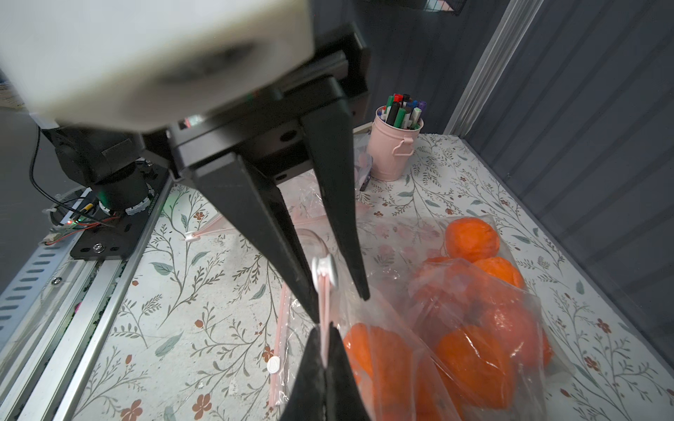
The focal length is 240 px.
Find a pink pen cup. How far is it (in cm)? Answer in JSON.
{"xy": [389, 146], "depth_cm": 46.1}
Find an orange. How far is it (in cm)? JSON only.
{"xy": [471, 237], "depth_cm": 35.2}
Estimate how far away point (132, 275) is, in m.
0.314
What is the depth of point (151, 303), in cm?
29.2
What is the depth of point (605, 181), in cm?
41.8
